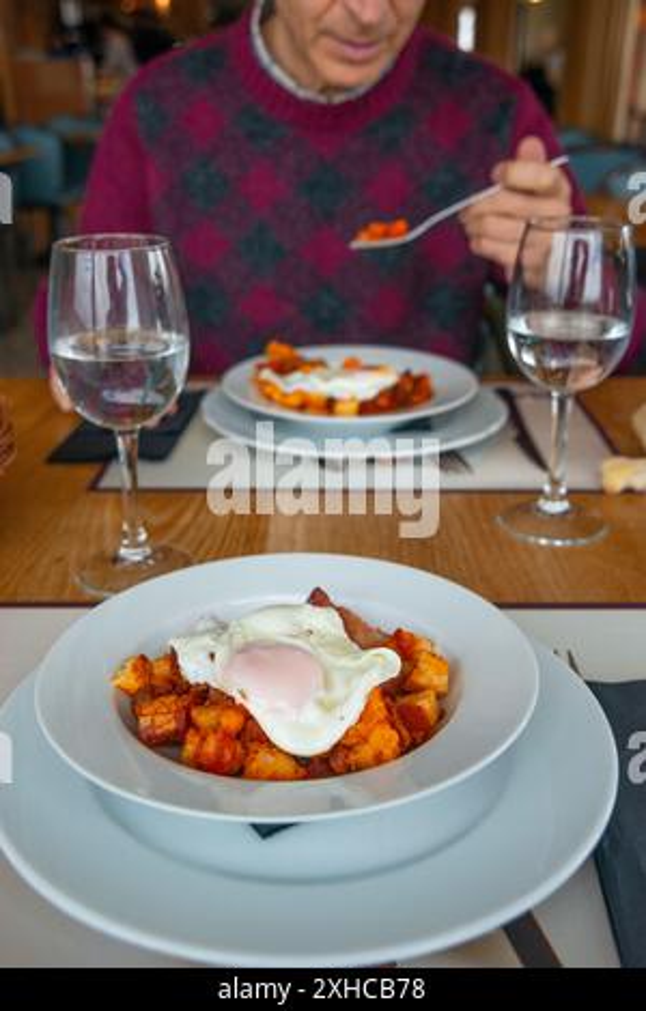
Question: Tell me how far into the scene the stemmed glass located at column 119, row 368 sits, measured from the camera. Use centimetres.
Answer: It's 79.1 centimeters away.

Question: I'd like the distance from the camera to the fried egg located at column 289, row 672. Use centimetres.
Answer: Somewhere near 59.9 centimeters.

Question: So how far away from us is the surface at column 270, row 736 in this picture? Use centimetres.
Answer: I'd say 58.8 centimeters.

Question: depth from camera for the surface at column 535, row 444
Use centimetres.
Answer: It's about 101.3 centimeters away.

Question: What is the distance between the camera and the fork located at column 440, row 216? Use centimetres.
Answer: Roughly 114.4 centimeters.

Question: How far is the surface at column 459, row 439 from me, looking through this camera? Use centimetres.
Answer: About 96.9 centimeters from the camera.

